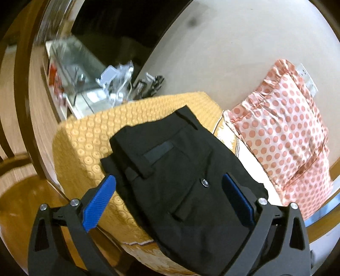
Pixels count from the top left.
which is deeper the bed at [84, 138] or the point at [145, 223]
bed at [84, 138]
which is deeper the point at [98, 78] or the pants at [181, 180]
point at [98, 78]
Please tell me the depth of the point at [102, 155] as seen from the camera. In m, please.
0.131
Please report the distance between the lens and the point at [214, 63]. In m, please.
0.546
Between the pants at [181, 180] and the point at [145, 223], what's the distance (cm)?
6.2
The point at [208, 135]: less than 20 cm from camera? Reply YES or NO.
NO.
